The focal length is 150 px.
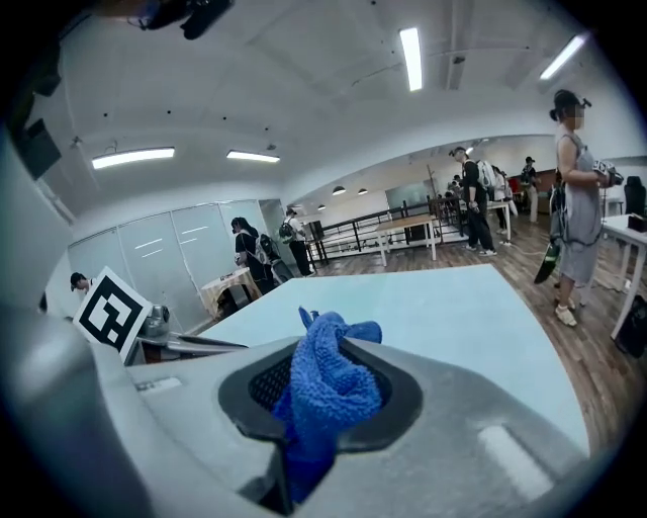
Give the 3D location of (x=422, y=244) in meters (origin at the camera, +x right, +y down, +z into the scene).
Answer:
(2.196, -0.402, 3.150)

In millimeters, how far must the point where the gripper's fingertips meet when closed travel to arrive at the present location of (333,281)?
752

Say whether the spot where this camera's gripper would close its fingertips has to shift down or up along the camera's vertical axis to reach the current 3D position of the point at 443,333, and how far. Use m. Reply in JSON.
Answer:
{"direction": "down", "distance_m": 0.124}

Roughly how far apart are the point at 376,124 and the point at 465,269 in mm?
3814

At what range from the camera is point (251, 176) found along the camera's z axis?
3.568 meters

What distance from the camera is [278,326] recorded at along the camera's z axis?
55.6cm

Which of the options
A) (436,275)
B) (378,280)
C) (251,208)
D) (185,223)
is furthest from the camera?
(251,208)

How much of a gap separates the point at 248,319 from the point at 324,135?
4387 mm

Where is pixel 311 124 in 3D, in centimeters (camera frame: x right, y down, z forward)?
(-33.9, -333.2, 298.3)

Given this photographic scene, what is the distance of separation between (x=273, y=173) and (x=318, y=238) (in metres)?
2.582

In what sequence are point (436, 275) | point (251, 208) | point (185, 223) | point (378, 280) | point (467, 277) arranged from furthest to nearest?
point (251, 208) → point (185, 223) → point (378, 280) → point (436, 275) → point (467, 277)

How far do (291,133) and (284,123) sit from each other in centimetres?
38.9

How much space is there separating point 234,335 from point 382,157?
3.914 m

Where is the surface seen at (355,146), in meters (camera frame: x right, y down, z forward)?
(0.697, -2.735, 3.080)

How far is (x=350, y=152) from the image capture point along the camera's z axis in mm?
3193

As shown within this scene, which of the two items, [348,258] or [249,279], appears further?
[348,258]

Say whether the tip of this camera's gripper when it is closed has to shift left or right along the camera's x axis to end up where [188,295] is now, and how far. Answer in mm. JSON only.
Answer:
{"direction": "left", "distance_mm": 2628}

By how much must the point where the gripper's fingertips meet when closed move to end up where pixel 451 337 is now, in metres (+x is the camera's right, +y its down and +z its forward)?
(0.306, 0.127, 0.176)

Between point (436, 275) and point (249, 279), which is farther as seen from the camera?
point (249, 279)

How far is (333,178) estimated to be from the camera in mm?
3650

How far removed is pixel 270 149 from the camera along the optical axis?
2.338m

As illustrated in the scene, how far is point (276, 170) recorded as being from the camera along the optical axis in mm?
4182

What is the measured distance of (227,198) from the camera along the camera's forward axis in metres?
3.112

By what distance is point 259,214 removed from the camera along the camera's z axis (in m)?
3.811

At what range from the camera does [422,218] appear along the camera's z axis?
250.3cm

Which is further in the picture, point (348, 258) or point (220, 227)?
point (348, 258)

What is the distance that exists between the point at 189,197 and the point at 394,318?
392.1 centimetres
